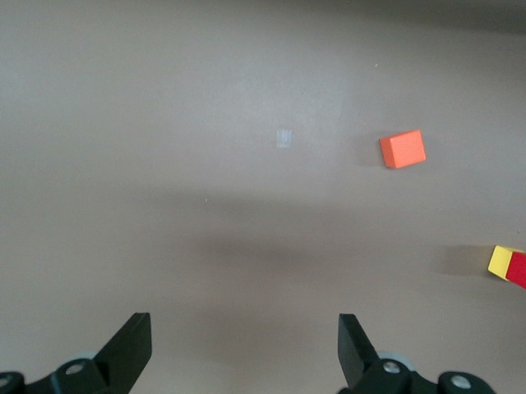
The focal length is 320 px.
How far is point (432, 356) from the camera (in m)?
0.603
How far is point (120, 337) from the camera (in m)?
0.125
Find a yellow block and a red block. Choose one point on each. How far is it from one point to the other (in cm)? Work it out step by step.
Yellow block: pixel (499, 263), depth ≈ 55.0 cm
Red block: pixel (514, 271), depth ≈ 51.6 cm
Offset across the image ≈ 0.7 cm
Depth offset = 55.0 − 51.6 = 3.4 cm
Distance = √(offset across the image² + depth offset²) = √(0.7² + 3.4²) = 3.5 cm
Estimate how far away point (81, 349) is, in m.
0.609
